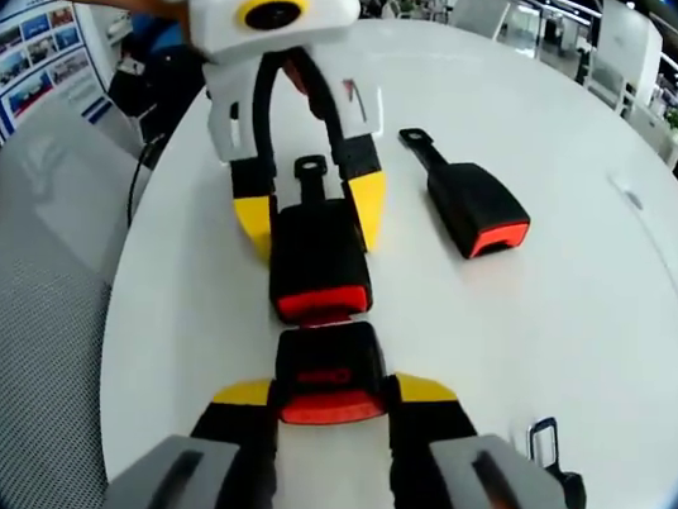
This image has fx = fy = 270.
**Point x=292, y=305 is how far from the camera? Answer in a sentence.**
From the viewpoint of this photo, point x=292, y=305 is 12.5 centimetres away.

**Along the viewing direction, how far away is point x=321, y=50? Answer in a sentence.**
The estimated depth of point x=321, y=50 from the camera is 11.0 centimetres.

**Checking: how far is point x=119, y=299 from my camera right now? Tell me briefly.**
Looking through the camera, point x=119, y=299 is about 16.7 centimetres away.

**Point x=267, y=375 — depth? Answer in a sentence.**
The distance between the camera and point x=267, y=375 comes out to 13.1 centimetres.

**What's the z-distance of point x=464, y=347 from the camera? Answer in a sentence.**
The estimated depth of point x=464, y=347 from the camera is 13.0 centimetres.

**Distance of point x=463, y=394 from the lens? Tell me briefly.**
Along the camera's viewing axis, point x=463, y=394 is 11.5 centimetres out.

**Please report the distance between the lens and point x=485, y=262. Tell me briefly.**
Point x=485, y=262 lies at roughly 15.9 centimetres from the camera.

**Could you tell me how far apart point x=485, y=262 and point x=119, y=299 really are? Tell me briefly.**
Going straight from point x=485, y=262 to point x=119, y=299 covers 28.4 centimetres.

